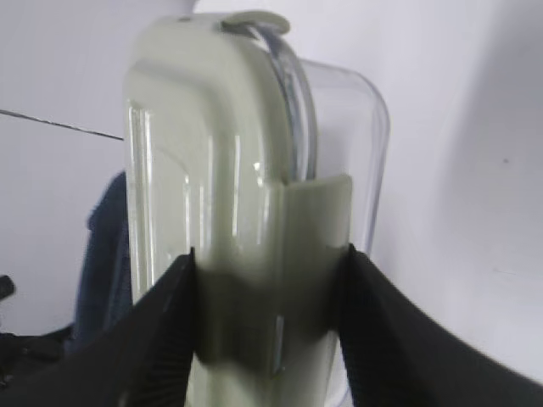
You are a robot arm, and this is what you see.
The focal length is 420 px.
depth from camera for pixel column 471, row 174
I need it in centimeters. Looks like 27.7 centimeters.
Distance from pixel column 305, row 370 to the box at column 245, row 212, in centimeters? I'd say 4.9 centimeters.
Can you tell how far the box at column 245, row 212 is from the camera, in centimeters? Somewhere near 9.7 centimeters.
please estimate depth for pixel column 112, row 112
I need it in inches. The camera is 29.0 inches from pixel column 112, row 112.
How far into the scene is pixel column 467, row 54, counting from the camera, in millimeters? Close to 292 millimeters.
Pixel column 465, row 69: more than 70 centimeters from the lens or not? no
